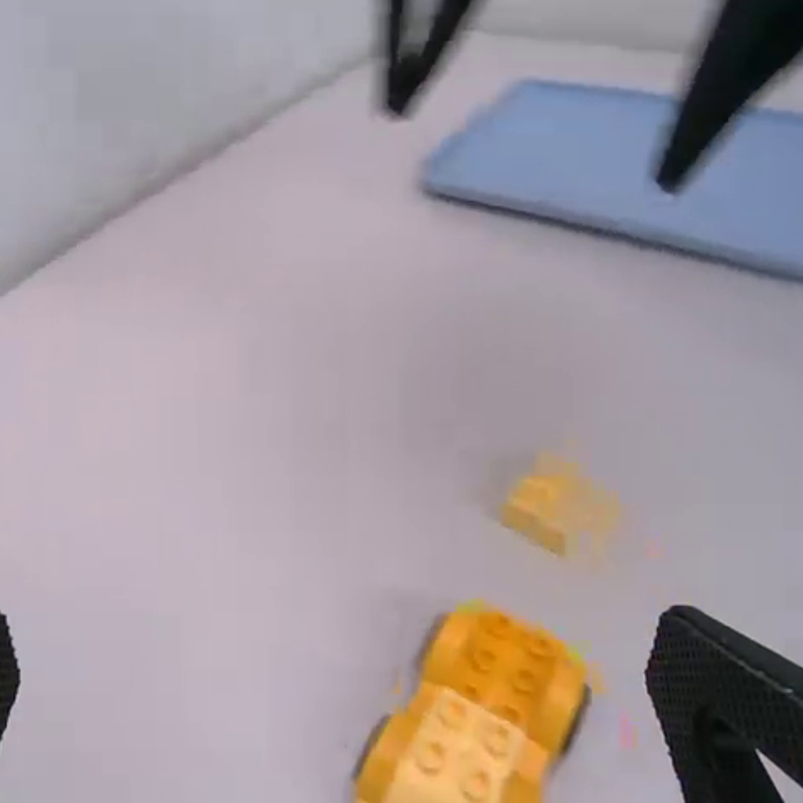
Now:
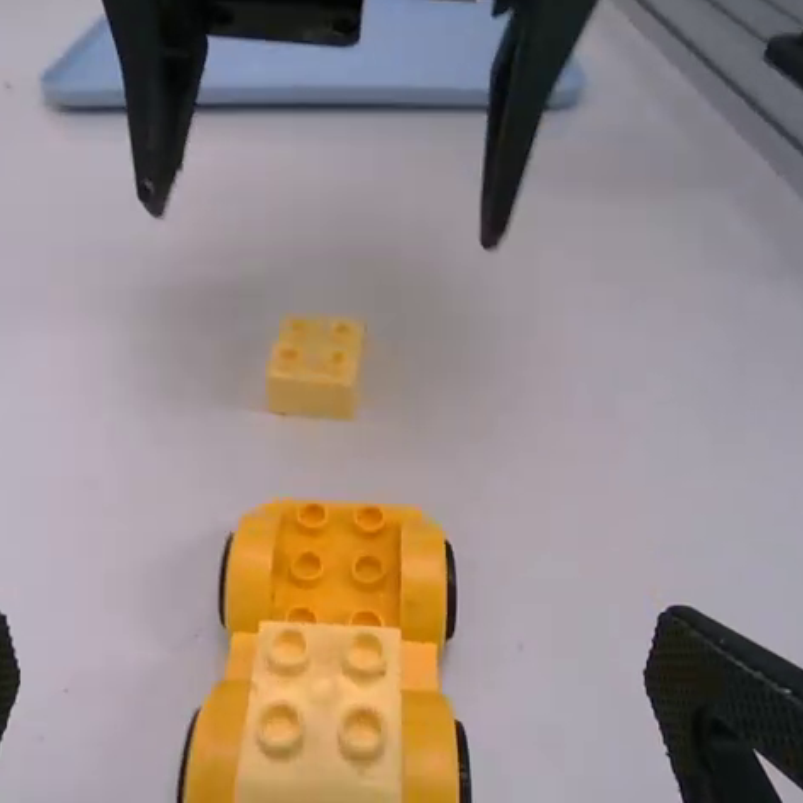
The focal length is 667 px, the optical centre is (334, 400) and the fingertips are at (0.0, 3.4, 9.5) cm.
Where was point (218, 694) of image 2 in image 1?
[401, 715]
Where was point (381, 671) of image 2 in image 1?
[504, 753]
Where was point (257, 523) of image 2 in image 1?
[463, 613]
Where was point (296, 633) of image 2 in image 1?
[461, 705]
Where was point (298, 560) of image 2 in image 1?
[480, 651]
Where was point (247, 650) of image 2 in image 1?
[428, 697]
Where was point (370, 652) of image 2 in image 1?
[501, 739]
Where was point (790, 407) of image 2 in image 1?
out of view
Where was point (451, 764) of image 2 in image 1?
out of view
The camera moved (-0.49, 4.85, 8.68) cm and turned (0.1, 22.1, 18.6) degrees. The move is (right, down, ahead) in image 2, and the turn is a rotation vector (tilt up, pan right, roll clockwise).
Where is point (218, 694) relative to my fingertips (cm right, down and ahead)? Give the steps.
Same point in image 1: (401, 715)
Lens distortion: small
Without the rotation = (401, 715) rotated by (-0.1, -22.1, -18.6) degrees = (244, 722)
Disparity in y = 722 − 694 = 28 px
Pixels from centre = 722 − 400 = 322 px
Depth = (focal length × move down − pixels from centre × move ahead) / disparity = (667 × 4.85 − 322 × 8.68) / 28 = (3234.95 − 2794.96) / 28 = 439.99 / 28 = 15.7 cm
Right of the camera = (x − centre x) × depth / focal length = (218 − 334) × 15.7 / 667 = -2.7 cm
Down from the camera = (y − centre y) × depth / focal length = (694 − 400) × 15.7 / 667 = 6.9 cm
From the fingertips = (right, down, depth) − fingertips = (-2.7, 6.9, 15.7) − (0.0, 3.4, 9.5) = (-2.7, 3.5, 6.2) cm
Is that point where the fingertips would close? no
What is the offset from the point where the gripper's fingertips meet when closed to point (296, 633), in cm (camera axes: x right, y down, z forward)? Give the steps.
Same point in image 1: (461, 705)
Lens distortion: small
Without the rotation = (461, 705) rotated by (-0.1, -22.1, -18.6) degrees = (295, 685)
Disparity in y = 685 − 633 = 52 px
Pixels from centre = 685 − 400 = 285 px
Depth = (focal length × move down − pixels from centre × move ahead) / disparity = (667 × 4.85 − 285 × 8.68) / 52 = (3234.95 − 2473.8) / 52 = 761.15 / 52 = 14.6 cm
Right of the camera = (x − centre x) × depth / focal length = (296 − 334) × 14.6 / 667 = -0.8 cm
Down from the camera = (y − centre y) × depth / focal length = (633 − 400) × 14.6 / 667 = 5.1 cm
From the fingertips = (right, down, depth) − fingertips = (-0.8, 5.1, 14.6) − (0.0, 3.4, 9.5) = (-0.8, 1.7, 5.1) cm
Is that point where the fingertips would close? no
